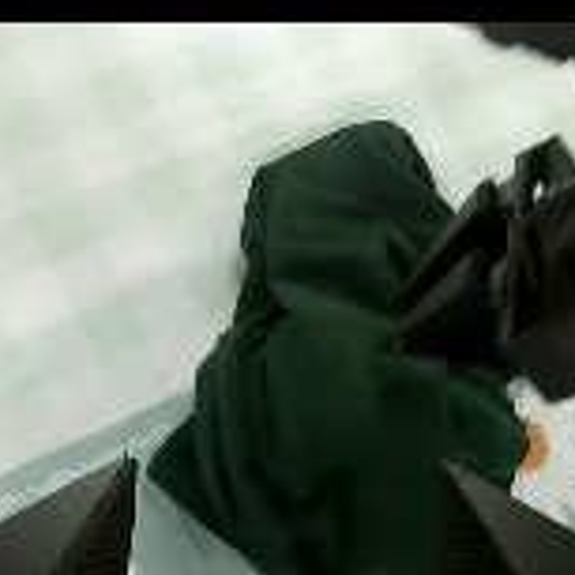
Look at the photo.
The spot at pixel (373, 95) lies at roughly 68 cm from the camera.
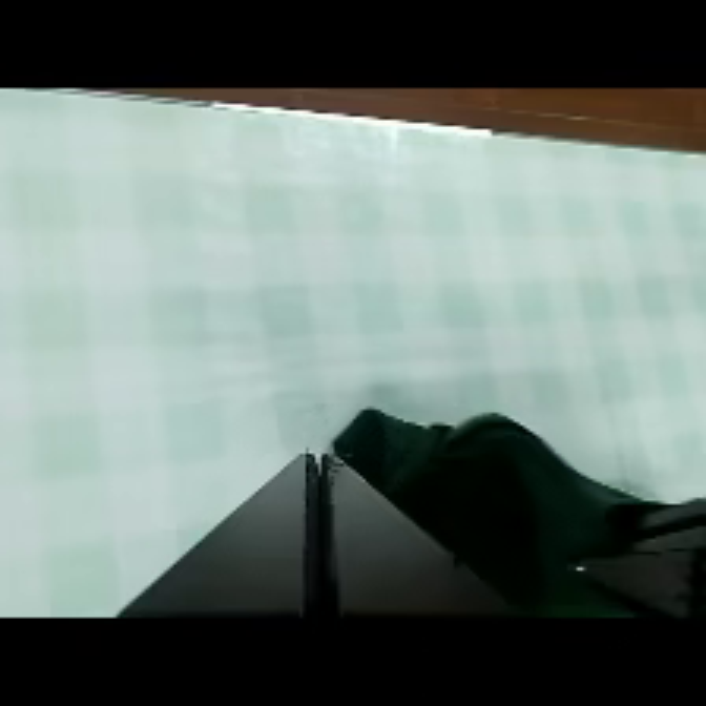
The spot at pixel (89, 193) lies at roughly 48 cm from the camera.
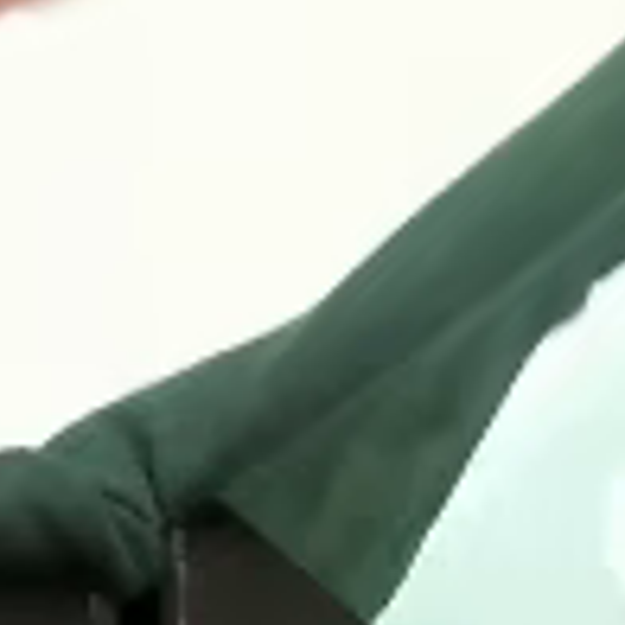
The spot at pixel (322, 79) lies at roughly 102 cm from the camera.
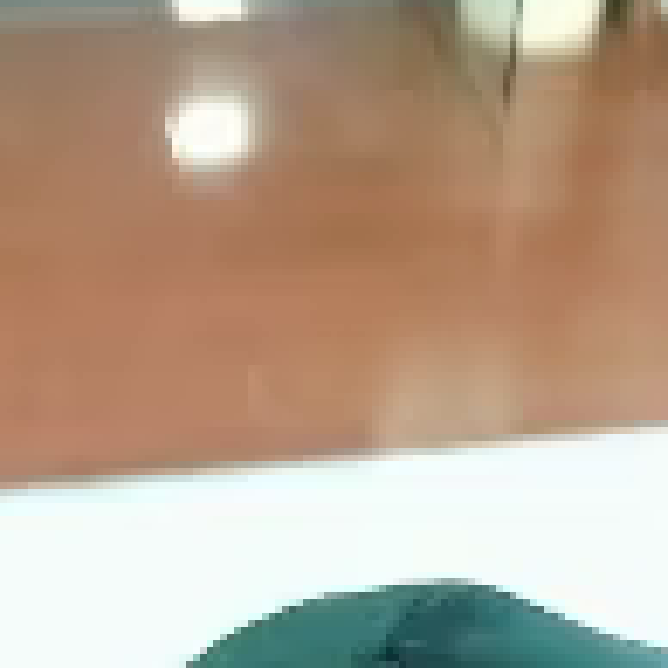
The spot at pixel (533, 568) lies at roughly 100 cm from the camera.
